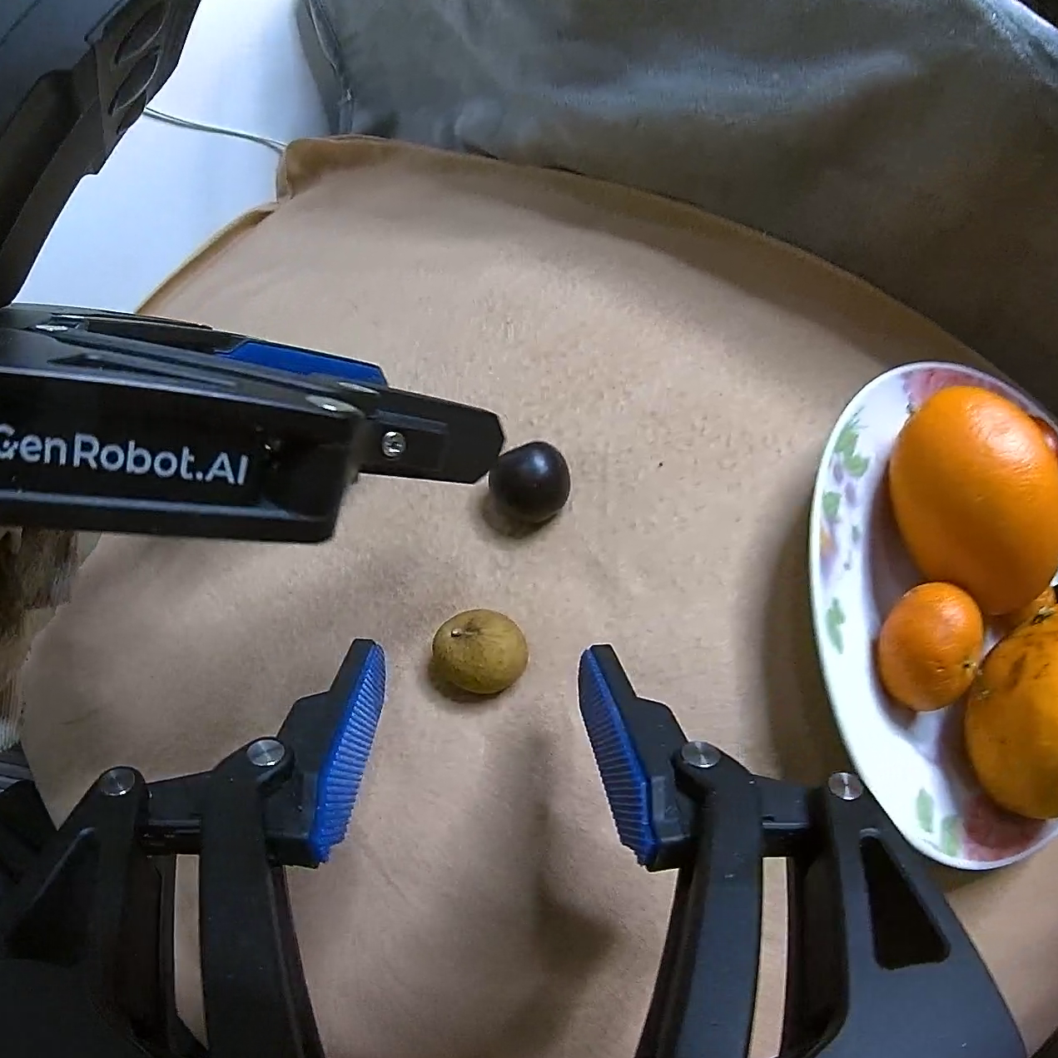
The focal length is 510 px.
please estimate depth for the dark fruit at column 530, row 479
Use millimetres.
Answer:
around 162 mm
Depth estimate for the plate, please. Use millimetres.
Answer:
around 129 mm
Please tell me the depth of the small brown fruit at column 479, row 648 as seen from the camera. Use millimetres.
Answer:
around 141 mm
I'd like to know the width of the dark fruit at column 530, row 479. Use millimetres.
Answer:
around 26 mm
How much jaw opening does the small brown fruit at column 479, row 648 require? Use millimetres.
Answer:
around 28 mm
